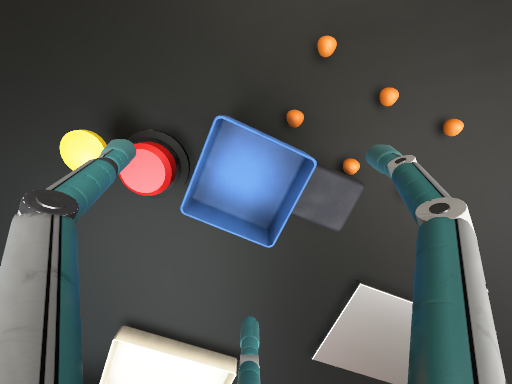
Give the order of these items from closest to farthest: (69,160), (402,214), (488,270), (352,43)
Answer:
(69,160), (352,43), (402,214), (488,270)

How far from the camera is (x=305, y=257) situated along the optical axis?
15.33 inches

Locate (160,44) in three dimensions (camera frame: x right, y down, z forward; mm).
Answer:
(-117, -181, 295)

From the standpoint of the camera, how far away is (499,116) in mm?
326

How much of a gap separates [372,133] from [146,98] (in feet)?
1.007

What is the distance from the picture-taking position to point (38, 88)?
1.013 feet

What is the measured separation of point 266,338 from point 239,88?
0.424 metres

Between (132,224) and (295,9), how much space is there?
36.6 centimetres

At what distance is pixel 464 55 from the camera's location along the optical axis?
0.303 metres

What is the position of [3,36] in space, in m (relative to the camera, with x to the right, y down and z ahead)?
(-0.306, -0.188, 0.291)

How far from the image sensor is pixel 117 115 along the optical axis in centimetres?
32.0

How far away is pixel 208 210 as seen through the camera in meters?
0.309

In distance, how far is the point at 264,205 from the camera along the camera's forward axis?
1.069ft

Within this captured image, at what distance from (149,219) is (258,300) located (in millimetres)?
226

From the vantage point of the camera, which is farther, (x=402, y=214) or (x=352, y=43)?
(x=402, y=214)

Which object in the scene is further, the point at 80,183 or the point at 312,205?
the point at 312,205

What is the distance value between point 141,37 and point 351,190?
328 mm

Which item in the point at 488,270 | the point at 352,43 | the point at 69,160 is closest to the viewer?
the point at 69,160

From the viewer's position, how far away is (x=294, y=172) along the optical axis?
0.312 metres

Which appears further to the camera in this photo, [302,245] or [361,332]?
[361,332]

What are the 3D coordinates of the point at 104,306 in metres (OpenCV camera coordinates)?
(-0.261, 0.197, 0.414)

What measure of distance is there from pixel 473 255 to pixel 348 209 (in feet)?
0.918

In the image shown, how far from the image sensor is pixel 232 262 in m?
0.390
